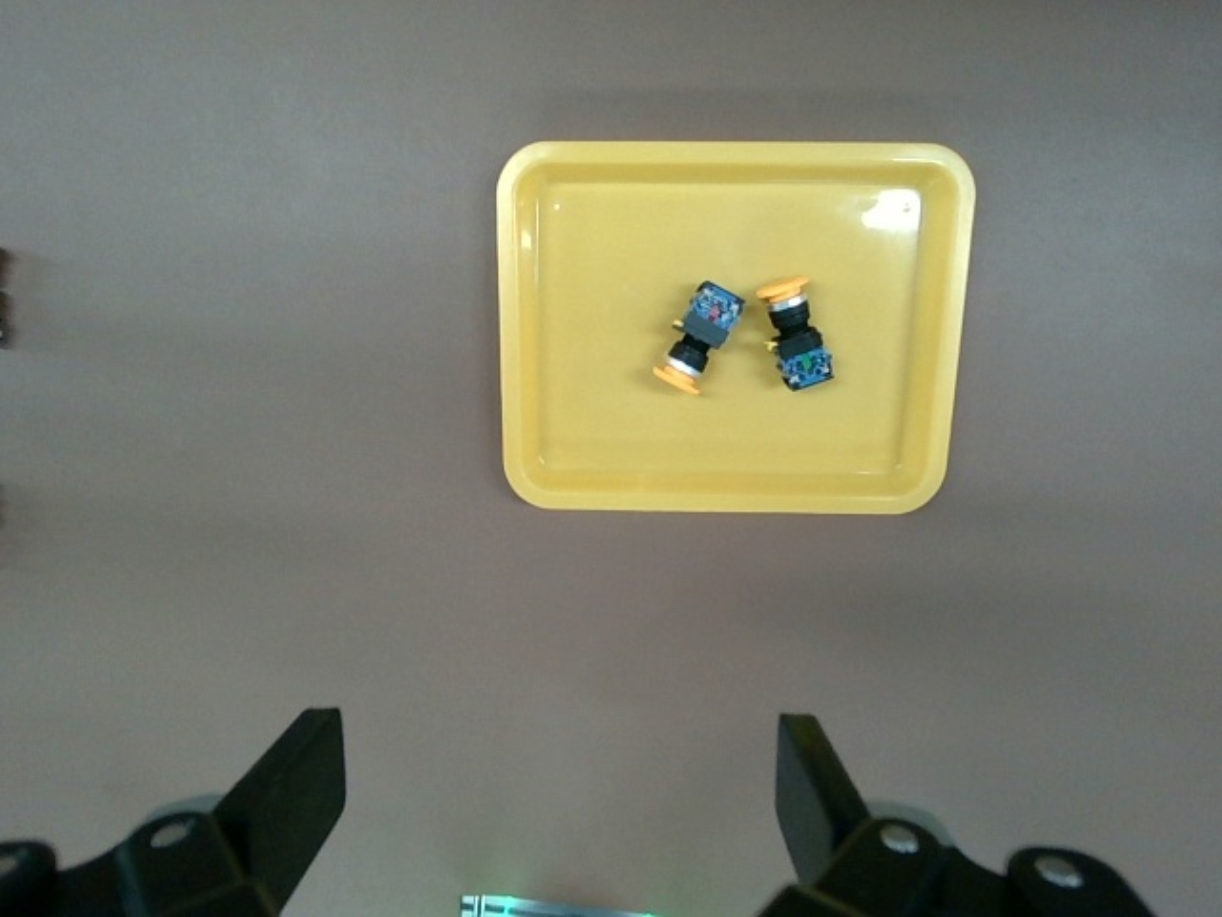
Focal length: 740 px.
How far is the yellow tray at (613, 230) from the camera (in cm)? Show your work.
Actual span ≈ 33.2 cm
Edges: (502, 325), (960, 329)
Span in pixels = √((960 - 502)² + (329 - 325)²) = 458 px
Depth = focal length × actual span / span in pixels = 740 × 33.2 / 458 = 53.6 cm
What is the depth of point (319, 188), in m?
0.550
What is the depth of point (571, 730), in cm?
64.0
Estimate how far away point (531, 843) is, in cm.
66.7
